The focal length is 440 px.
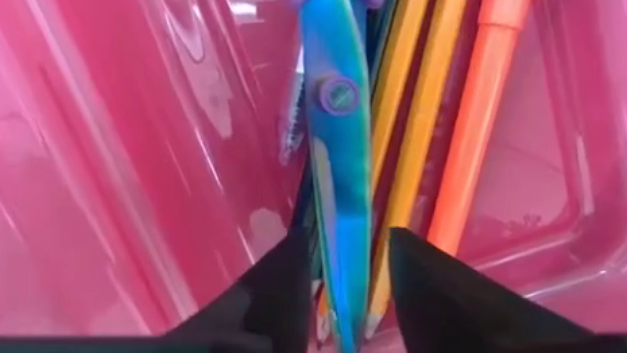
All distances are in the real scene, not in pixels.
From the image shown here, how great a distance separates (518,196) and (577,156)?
0.85 inches

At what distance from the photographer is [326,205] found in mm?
97

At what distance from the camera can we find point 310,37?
8.6 cm

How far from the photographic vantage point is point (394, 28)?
0.100 meters

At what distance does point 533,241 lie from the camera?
0.143 m

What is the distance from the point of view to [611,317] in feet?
0.505

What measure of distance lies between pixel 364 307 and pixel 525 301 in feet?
0.145

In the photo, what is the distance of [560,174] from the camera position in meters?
0.137

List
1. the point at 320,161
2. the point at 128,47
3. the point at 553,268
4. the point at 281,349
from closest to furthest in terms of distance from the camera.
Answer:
the point at 281,349, the point at 320,161, the point at 128,47, the point at 553,268

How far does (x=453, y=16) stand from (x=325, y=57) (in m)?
0.036

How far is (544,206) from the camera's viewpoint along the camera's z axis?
14.0 cm

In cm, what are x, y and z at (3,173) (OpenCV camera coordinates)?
(-8.9, -0.1, 12.4)

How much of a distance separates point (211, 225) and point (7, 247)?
63 mm

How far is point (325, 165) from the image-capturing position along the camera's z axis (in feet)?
0.307

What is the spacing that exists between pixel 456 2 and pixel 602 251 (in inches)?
4.01

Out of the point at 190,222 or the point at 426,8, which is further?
the point at 190,222

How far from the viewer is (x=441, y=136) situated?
0.115 meters

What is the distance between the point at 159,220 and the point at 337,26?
79mm

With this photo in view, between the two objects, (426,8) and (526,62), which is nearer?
(426,8)

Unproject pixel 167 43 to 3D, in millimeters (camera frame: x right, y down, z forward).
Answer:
(-39, -35, 115)

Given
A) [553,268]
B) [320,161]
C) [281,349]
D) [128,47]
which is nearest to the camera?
[281,349]

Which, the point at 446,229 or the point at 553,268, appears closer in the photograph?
the point at 446,229

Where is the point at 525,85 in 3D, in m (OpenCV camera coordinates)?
(0.063, -0.027, 0.130)
